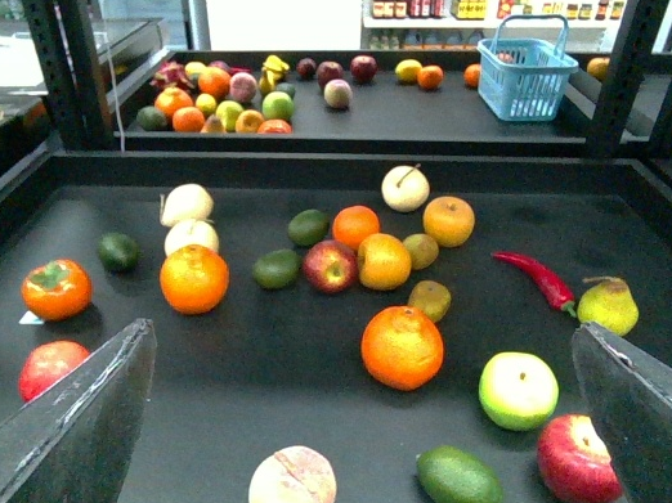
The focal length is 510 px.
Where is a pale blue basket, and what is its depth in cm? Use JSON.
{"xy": [522, 89], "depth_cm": 127.8}
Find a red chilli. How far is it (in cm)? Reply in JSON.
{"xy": [554, 288], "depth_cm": 72.6}
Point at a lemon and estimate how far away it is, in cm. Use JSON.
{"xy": [408, 70], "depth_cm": 159.1}
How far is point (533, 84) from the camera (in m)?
1.270
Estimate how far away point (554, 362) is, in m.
0.641
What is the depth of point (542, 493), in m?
0.497
